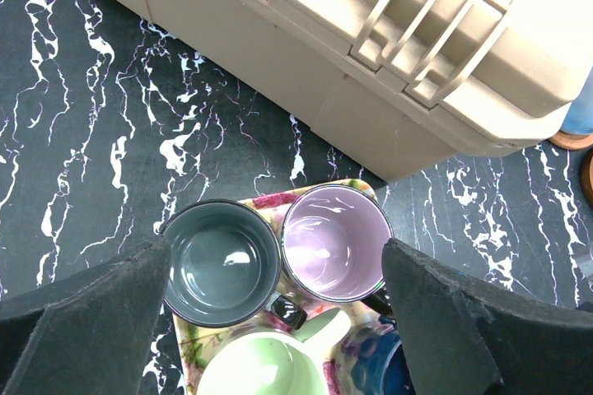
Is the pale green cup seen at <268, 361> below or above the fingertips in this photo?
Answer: The pale green cup seen at <268, 361> appears below the fingertips in the photo.
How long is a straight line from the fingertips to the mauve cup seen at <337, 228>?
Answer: The distance separating the mauve cup seen at <337, 228> from the fingertips is 181 mm.
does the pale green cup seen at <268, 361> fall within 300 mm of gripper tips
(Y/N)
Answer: Y
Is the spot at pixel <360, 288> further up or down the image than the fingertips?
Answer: The spot at pixel <360, 288> is further down in the image.
